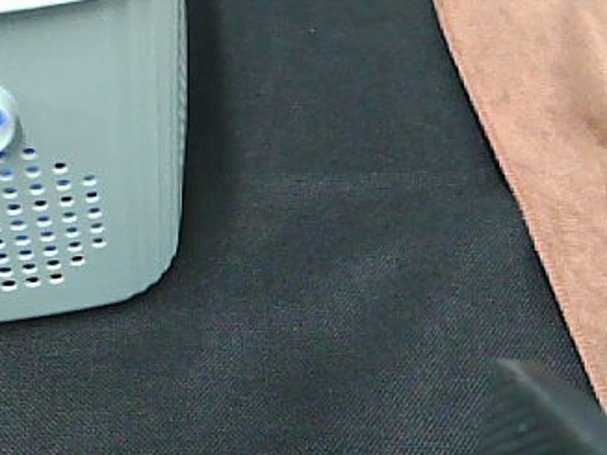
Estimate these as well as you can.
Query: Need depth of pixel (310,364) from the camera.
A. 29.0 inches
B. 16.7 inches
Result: B
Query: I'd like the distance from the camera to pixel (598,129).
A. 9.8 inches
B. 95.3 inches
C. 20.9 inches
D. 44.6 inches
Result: C
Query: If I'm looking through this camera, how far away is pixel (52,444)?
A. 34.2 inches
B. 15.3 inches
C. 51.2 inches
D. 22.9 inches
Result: B
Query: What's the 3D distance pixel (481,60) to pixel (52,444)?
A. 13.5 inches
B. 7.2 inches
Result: A
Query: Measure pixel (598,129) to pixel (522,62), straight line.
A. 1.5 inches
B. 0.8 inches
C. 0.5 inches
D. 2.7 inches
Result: D
